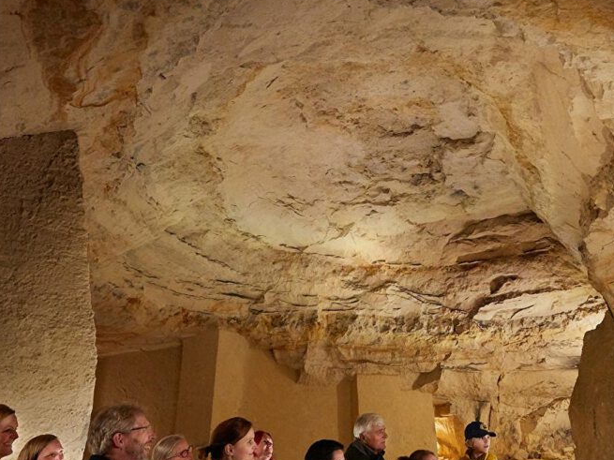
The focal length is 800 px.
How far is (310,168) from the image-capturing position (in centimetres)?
589

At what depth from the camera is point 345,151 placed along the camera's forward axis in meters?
5.70

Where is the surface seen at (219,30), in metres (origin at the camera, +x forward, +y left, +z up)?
(3.92, 0.41, 0.96)

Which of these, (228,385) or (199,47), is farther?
(228,385)

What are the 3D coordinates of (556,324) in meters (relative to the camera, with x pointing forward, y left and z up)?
(8.03, -2.55, -0.98)

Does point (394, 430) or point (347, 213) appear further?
point (394, 430)

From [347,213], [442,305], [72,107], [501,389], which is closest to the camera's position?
[72,107]

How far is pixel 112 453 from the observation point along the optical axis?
2186mm

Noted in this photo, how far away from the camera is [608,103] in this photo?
4.02 meters

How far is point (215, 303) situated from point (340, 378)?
156 cm

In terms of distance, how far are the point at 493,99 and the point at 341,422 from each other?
4.15 meters

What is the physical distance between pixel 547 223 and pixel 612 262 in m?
0.59

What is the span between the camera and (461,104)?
5022 mm

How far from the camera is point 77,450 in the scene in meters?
3.36

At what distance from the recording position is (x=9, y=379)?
128 inches

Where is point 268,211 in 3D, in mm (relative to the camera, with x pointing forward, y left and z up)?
(6341, 290, 148)

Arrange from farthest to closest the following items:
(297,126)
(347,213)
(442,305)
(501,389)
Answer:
(501,389)
(442,305)
(347,213)
(297,126)

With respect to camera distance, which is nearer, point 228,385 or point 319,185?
point 319,185

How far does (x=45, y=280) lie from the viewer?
3465 millimetres

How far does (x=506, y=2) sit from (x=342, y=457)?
2050mm

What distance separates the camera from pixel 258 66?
175 inches

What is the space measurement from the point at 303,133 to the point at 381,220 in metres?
1.45

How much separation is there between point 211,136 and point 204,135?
7 centimetres
